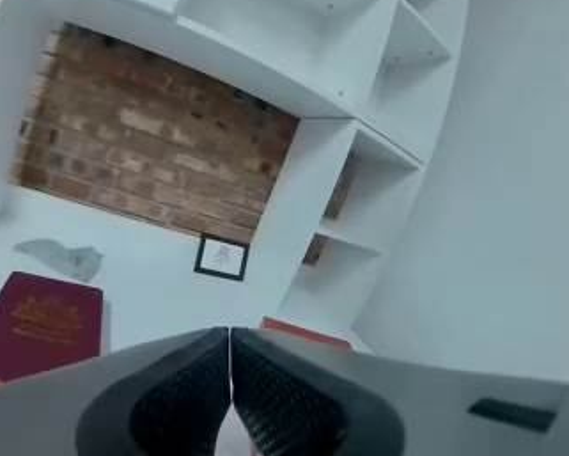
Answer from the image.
For the surface at (300, 391) and the surface at (401, 102), whose distance to the camera is larger? Return JSON. Answer: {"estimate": "surface at (401, 102)"}
What's the camera depth reading for the surface at (176, 54)? Answer in cm. Round it. Return JSON. Answer: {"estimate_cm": 49}
Which is closest to the camera between the surface at (429, 201) and the surface at (250, 384)? Return JSON. Answer: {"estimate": "surface at (250, 384)"}
Tell me the distance from the viewpoint to the surface at (282, 352). Answer in cm. Round it. Return JSON. Answer: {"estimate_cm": 10}
How far off is the surface at (107, 382) from whoever took this picture? Answer in cm. Round it. Return JSON. Answer: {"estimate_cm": 6}
Can you estimate how far the surface at (429, 201) is from the surface at (176, 54)? Answer in cm. Round it. Return JSON. Answer: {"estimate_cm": 100}
